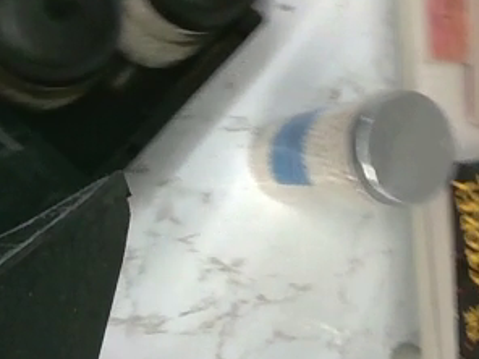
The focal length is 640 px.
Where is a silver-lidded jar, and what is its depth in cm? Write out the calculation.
Position in the image: (379, 149)
Edge pixels: (351, 104), (351, 202)
Apparent size = 202 - 104 = 98 px
Physical size ≈ 5.0 cm
Depth = focal length × physical size / apparent size = 640 × 5.0 / 98 = 32.7 cm
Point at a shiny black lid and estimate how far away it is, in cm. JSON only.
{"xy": [49, 0], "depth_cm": 26.9}
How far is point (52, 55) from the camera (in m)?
0.274
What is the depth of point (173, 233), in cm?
40.3
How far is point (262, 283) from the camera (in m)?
0.425
